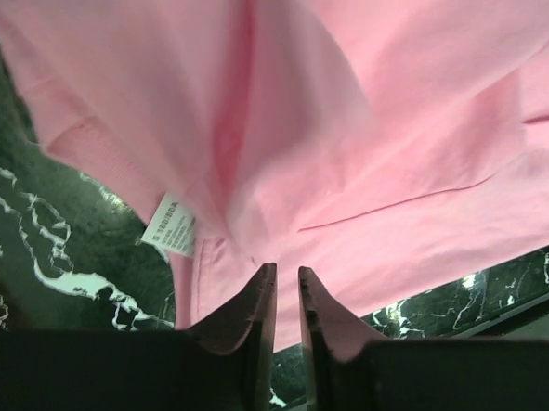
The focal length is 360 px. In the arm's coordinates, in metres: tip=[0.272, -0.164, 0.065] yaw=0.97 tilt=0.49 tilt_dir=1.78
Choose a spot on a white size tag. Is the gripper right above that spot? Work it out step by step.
White size tag: at (170, 231)
Where the gripper would land: (262, 230)
Gap right in the image ~ -0.042 m
Gap up in the image ~ 0.000 m
Image right, in the arm's axes = (cos(yaw), sin(yaw)) = (cos(0.97), sin(0.97)) = (0.565, 0.825)
Image up, in the arm's axes = (-sin(yaw), cos(yaw)) = (-0.825, 0.565)
Move = gap right * image right + gap up * image up = -0.042 * (0.565, 0.825) + 0.000 * (-0.825, 0.565) = (-0.024, -0.035) m
New position = tip + move = (0.272, -0.164) + (-0.024, -0.035) = (0.248, -0.199) m
Length of the move = sqrt((-0.024)**2 + (-0.035)**2) = 0.042 m
Lined up (within 0.02 m)? 0.042 >= 0.02, so no
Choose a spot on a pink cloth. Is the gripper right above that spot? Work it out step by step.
Pink cloth: at (393, 147)
Where the gripper would land: (262, 230)
Gap right in the image ~ 0.065 m
Gap up in the image ~ 0.037 m
Image right, in the arm's axes = (cos(yaw), sin(yaw)) = (cos(0.97), sin(0.97)) = (0.565, 0.825)
Image up, in the arm's axes = (-sin(yaw), cos(yaw)) = (-0.825, 0.565)
Move = gap right * image right + gap up * image up = 0.065 * (0.565, 0.825) + 0.037 * (-0.825, 0.565) = (0.006, 0.075) m
New position = tip + move = (0.272, -0.164) + (0.006, 0.075) = (0.278, -0.089) m
Length of the move = sqrt(0.006**2 + 0.075**2) = 0.075 m
Lined up (within 0.02 m)? 0.075 >= 0.02, so no
